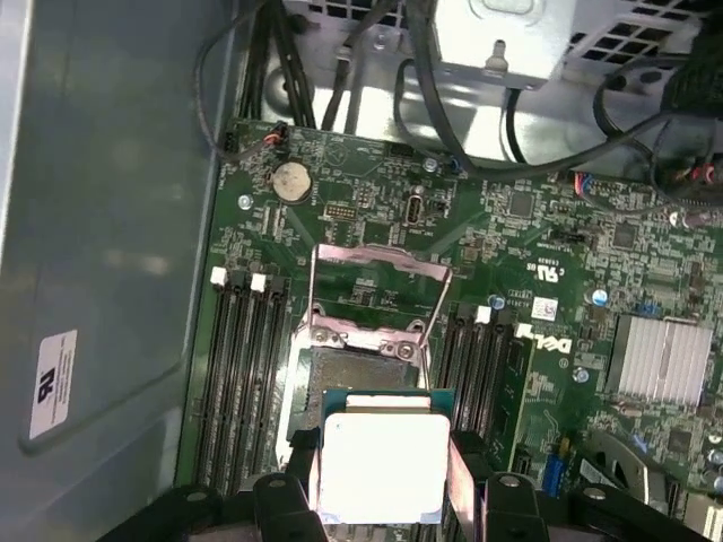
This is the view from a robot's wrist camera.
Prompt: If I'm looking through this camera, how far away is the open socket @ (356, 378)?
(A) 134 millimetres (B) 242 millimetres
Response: (B)

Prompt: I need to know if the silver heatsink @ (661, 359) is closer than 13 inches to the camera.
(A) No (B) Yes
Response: (B)

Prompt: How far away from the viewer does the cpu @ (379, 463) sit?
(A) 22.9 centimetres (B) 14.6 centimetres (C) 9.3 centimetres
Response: (B)

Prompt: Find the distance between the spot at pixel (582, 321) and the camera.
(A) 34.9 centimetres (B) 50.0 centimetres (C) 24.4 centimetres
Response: (C)

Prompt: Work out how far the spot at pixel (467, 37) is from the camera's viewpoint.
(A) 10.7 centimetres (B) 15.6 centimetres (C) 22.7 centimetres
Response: (B)

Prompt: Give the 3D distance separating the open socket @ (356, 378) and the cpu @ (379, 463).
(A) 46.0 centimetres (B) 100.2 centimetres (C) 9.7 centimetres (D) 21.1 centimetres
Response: (C)

